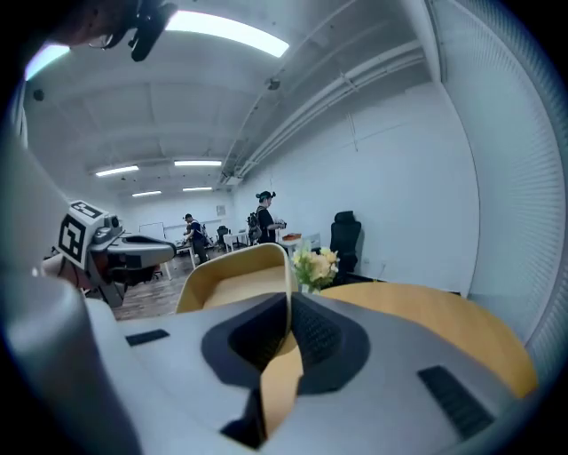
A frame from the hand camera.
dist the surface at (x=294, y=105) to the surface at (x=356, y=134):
1.58 m
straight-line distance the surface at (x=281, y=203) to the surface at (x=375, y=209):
2.31 m
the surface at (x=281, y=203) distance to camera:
3.50 m
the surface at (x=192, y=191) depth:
5.57 m
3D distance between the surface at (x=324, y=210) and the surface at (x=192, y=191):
6.27 m
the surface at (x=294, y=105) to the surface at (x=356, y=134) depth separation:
0.59 m
